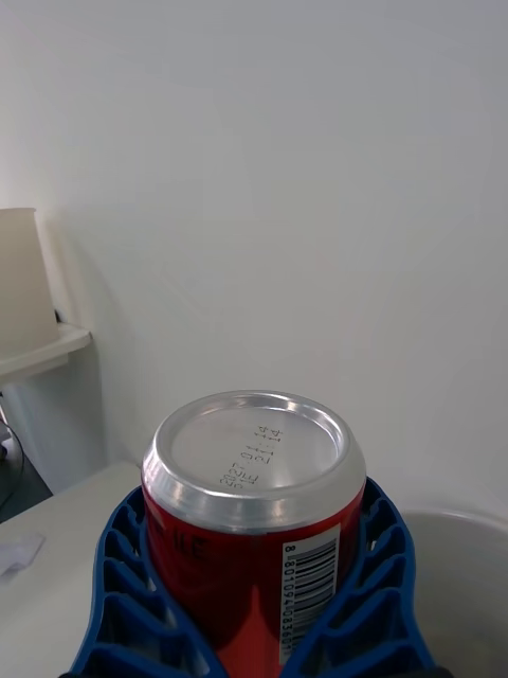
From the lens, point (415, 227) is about 23.5 cm away.
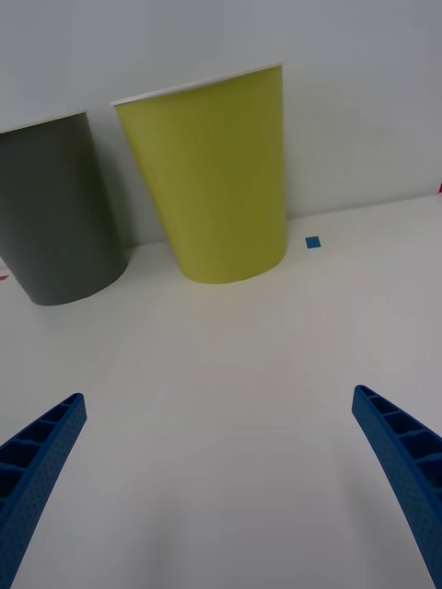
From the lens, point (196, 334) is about 39.0 cm away.
